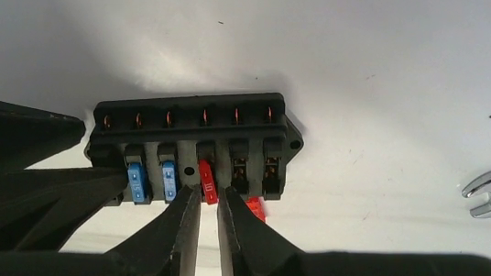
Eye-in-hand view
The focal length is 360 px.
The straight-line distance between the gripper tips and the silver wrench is 0.167 m.
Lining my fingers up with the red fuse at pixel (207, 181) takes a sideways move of 0.002 m to the right.
